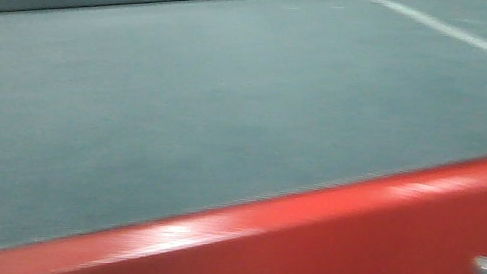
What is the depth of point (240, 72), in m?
0.634
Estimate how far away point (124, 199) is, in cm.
35.7
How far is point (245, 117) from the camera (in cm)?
49.2
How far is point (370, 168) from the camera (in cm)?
38.5
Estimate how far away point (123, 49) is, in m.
0.760
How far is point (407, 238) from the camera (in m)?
0.327
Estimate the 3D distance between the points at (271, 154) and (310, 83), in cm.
19.4
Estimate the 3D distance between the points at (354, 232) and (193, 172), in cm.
14.3
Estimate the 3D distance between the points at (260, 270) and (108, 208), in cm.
12.1
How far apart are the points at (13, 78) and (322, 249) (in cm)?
53.5
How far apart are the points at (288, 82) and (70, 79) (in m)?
0.289
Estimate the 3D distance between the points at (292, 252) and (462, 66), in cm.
43.0
